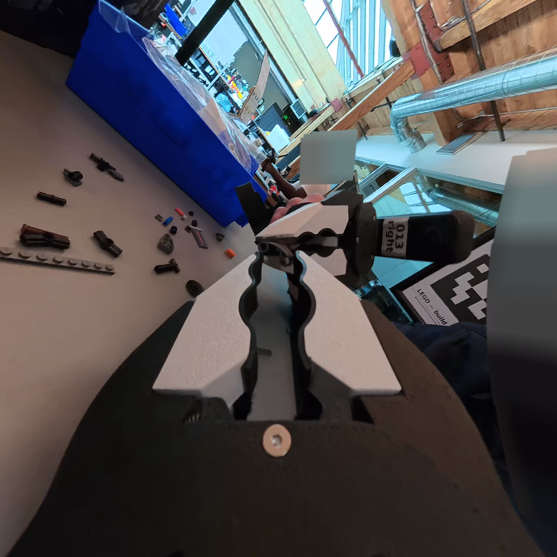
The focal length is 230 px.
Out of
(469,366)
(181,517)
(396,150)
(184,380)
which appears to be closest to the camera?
(181,517)

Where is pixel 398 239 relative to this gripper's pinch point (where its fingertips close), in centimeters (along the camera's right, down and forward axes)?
(12.3, -2.5, 8.7)

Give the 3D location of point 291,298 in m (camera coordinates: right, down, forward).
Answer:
(0.028, 0.044, 0.512)

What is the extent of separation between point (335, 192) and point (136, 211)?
217mm

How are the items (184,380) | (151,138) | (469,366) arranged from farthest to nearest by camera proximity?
(469,366), (151,138), (184,380)

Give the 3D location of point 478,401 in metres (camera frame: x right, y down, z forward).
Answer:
(0.277, 0.170, 0.323)

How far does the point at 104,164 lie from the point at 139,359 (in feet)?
0.90

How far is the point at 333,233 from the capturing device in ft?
0.67

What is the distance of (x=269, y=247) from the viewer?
16.0 centimetres

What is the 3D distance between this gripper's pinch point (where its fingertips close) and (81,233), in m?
0.17

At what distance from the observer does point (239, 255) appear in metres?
0.42

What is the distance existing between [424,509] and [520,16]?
13.875ft

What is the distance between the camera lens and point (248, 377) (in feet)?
0.24

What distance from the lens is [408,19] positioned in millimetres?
2984

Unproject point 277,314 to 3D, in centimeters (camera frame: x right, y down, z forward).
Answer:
(-0.2, 6.3, 40.7)

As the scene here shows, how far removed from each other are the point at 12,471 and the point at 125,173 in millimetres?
292

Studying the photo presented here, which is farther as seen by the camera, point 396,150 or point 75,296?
point 396,150

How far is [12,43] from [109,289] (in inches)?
12.58

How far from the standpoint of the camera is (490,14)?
2295mm

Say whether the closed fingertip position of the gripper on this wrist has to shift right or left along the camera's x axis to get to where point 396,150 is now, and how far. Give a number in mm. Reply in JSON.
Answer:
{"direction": "right", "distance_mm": 2234}

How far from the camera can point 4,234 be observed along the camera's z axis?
5.75 inches

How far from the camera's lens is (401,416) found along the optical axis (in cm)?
5.7

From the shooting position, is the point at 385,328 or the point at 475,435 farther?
the point at 385,328

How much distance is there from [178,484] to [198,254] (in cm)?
29.3

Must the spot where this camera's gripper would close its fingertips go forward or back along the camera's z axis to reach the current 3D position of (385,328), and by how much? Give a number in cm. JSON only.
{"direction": "back", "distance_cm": 7.1}

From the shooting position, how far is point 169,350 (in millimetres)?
73

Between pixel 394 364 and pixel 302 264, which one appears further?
pixel 302 264
